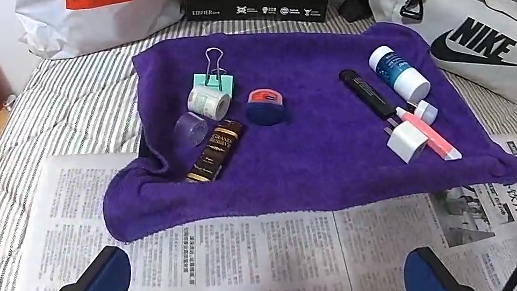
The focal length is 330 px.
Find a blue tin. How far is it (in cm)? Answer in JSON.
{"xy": [266, 107], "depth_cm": 30.9}
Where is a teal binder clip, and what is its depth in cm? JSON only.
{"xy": [214, 78], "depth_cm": 33.6}
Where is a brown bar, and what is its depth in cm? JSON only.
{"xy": [215, 152], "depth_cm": 28.3}
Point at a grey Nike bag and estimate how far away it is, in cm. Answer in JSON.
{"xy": [477, 18], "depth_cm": 34.1}
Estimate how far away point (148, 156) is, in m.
0.255
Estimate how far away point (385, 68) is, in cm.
36.0
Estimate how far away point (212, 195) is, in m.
0.240
